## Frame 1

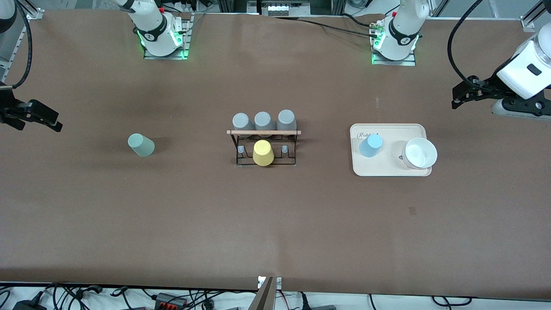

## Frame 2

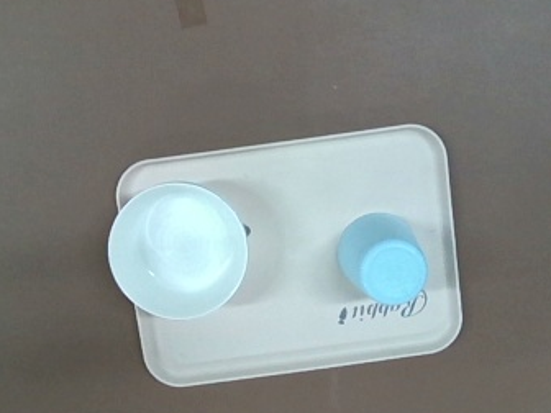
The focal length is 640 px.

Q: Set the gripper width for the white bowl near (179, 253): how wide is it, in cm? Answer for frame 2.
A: Around 12.1 cm.
